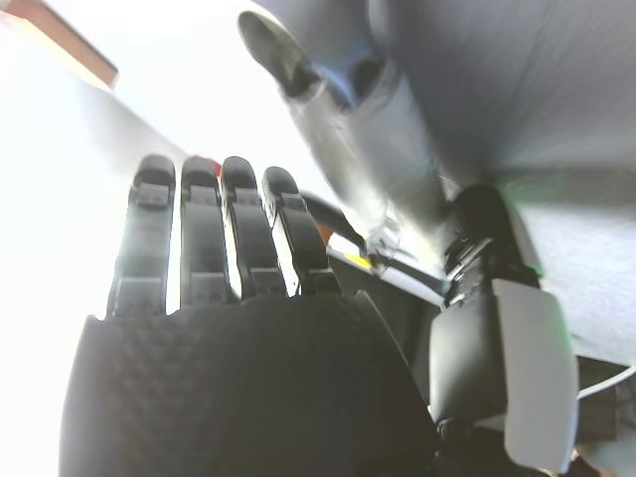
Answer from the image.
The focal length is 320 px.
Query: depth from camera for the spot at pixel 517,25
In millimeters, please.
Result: ~68 mm
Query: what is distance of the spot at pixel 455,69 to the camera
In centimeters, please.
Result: ~8.7 cm
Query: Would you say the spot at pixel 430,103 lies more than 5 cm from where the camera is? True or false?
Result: true
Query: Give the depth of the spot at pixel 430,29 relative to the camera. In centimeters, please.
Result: ~7.9 cm
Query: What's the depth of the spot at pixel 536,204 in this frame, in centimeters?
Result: ~13.0 cm
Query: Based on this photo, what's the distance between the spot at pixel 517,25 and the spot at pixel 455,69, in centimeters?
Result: ~2.0 cm
